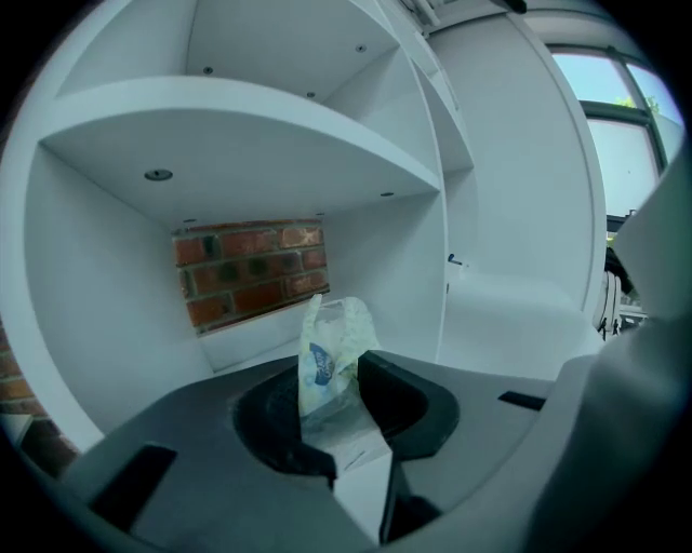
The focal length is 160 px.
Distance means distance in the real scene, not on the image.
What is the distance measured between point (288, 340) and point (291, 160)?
0.304m

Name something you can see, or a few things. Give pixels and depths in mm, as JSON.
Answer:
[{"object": "white shelf", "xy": [249, 152], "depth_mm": 60}]

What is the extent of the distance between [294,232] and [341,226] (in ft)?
0.500

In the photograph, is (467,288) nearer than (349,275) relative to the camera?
No

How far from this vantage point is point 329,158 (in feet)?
0.262

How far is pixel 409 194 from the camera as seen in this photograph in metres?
0.173

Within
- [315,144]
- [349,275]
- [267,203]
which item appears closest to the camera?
[315,144]

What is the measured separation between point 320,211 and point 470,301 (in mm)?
494

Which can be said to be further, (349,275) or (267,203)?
(349,275)

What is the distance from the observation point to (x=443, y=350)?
9.85 inches

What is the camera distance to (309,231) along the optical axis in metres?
0.408

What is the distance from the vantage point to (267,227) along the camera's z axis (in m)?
0.334

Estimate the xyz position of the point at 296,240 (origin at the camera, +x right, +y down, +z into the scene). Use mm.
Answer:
(-120, -84, 387)

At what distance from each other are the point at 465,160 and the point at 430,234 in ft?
2.227

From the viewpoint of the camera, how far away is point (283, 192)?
131 millimetres

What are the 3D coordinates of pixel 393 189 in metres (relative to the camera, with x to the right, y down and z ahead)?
(0.047, -0.085, 0.148)

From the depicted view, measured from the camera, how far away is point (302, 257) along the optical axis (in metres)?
0.402

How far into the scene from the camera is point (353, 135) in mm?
65
